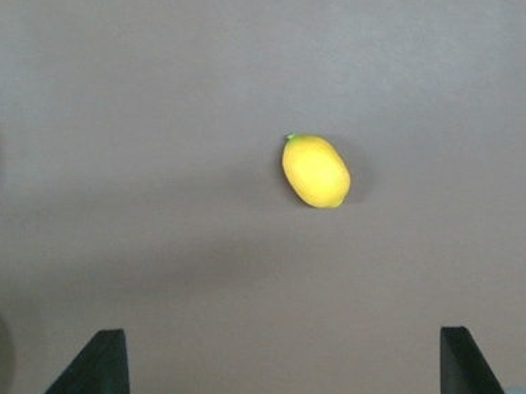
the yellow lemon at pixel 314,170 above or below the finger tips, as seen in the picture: above
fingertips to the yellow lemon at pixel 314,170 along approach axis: 40cm
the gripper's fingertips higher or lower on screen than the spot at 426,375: higher
